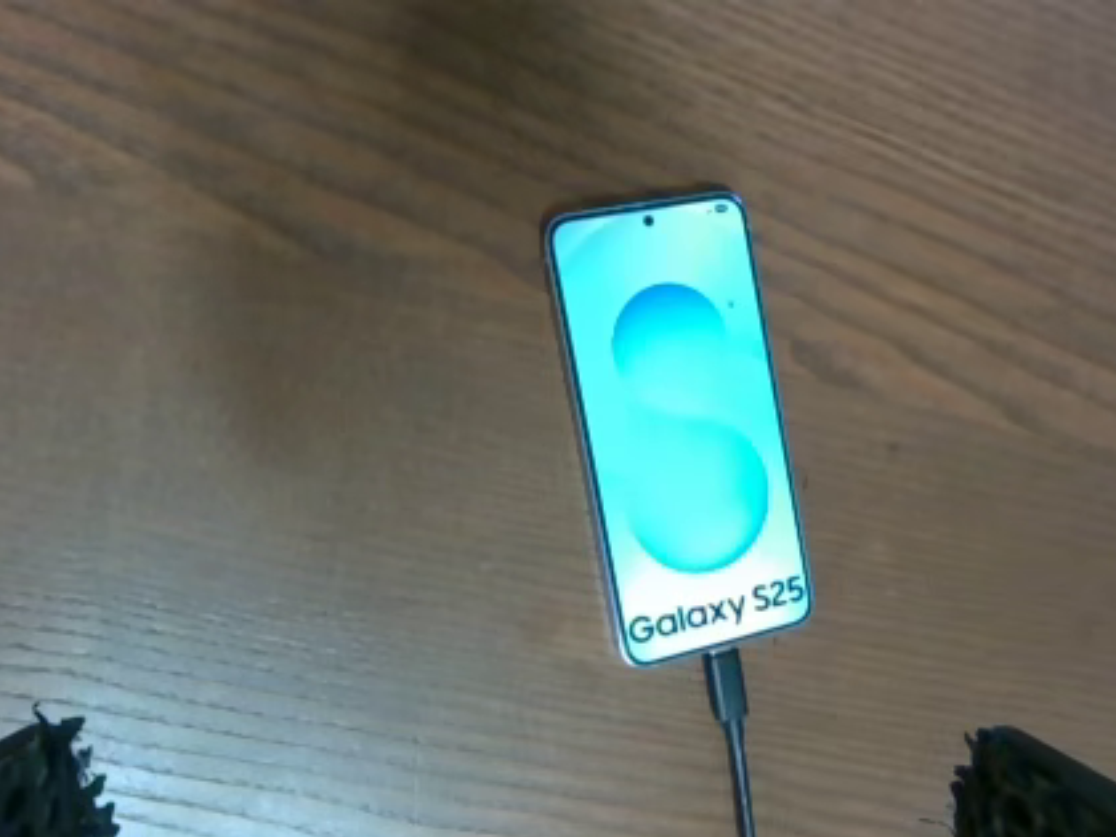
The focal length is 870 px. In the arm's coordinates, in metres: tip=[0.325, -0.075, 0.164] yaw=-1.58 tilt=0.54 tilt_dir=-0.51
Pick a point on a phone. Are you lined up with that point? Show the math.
Phone: pixel (652, 264)
Where the gripper would land: (343, 595)
Error right in the image ≈ 0.093 m
Error up in the image ≈ 0.105 m
Image right, in the arm's axes = (cos(yaw), sin(yaw)) = (cos(-1.58), sin(-1.58)) = (-0.009, -1.000)
Image up, in the arm's axes = (-sin(yaw), cos(yaw)) = (1.000, -0.009)
Move = error right * image right + error up * image up = 0.093 * (-0.009, -1.000) + 0.105 * (1.000, -0.009) = (0.104, -0.094) m
Goal = tip + move = (0.325, -0.075) + (0.104, -0.094) = (0.429, -0.169) m
Length of the move = sqrt(0.104^2 + (-0.094)^2) = 0.140 m
Lined up (within 0.02 m)? 0.140 >= 0.02, so no
